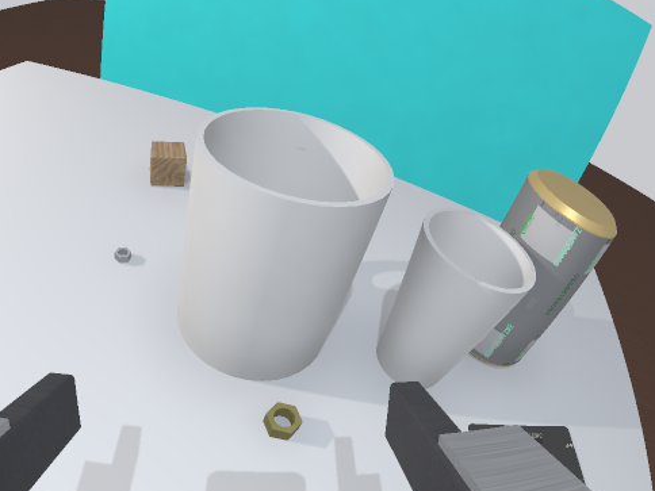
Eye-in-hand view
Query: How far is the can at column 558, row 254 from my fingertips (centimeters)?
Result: From the end effector fingertips to the can at column 558, row 254 it is 19.8 cm.
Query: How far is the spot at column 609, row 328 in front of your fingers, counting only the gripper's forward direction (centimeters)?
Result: Projected onto the approach axis, the distance from the fingertips to the spot at column 609, row 328 comes to 20.9 cm.
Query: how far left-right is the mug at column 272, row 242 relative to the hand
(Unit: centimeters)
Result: Lining my fingers up with the mug at column 272, row 242 takes a sideways move of 1.3 cm right.
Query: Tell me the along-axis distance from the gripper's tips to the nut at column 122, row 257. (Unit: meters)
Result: The approach-axis offset between the TCP and the nut at column 122, row 257 is 0.158 m.
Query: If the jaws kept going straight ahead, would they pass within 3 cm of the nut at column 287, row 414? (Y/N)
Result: N
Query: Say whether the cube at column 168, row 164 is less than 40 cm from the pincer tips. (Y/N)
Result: Y
